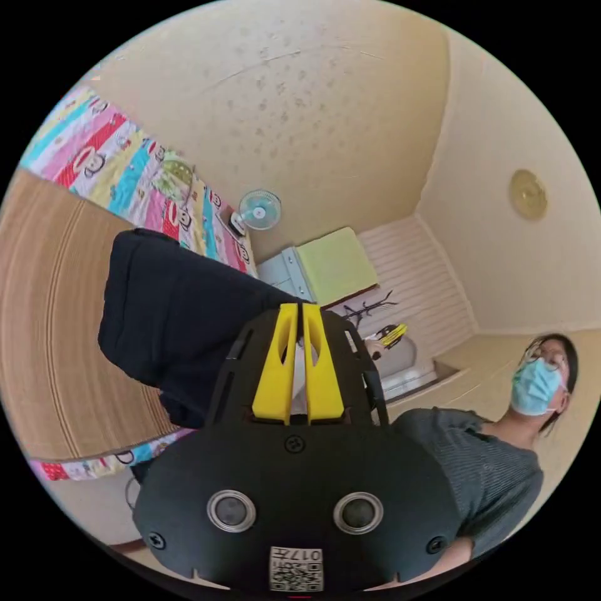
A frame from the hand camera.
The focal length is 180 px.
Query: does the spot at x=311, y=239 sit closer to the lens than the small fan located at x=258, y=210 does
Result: No
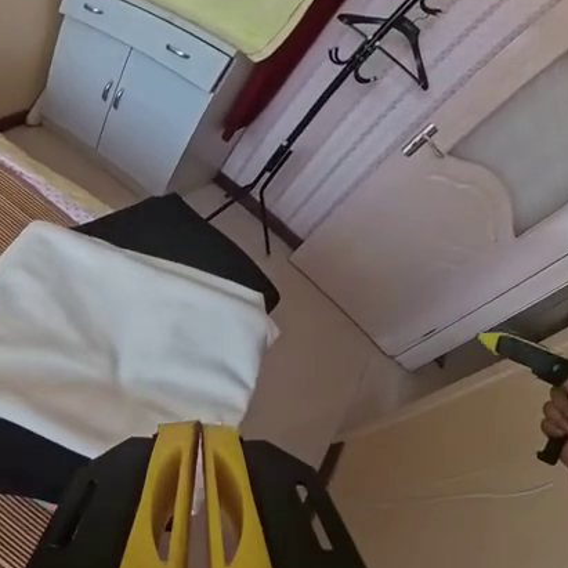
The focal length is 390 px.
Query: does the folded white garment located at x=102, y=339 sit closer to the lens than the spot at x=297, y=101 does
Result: Yes
